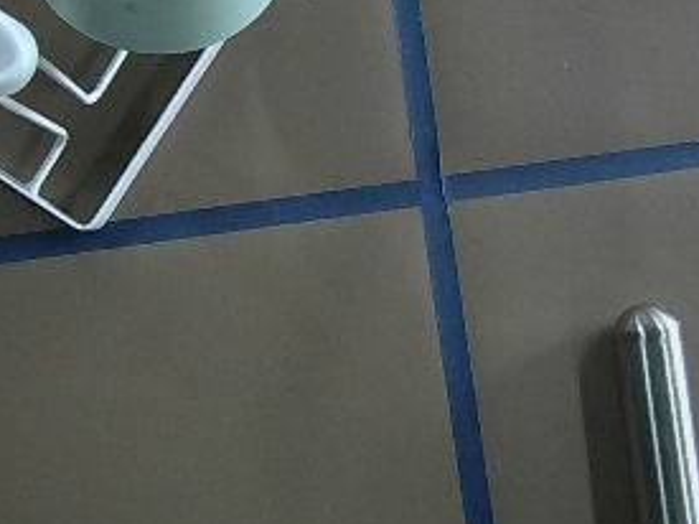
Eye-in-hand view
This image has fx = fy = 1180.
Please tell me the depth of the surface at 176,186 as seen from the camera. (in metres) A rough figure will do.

Close to 0.43 metres.

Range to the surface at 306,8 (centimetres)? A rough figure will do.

Around 42 centimetres.

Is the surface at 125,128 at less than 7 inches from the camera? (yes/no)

No.

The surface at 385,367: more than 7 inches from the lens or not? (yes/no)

Yes.

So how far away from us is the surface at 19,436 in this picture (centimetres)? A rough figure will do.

It's 43 centimetres away.

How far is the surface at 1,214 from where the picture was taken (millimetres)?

I'd say 426 millimetres.

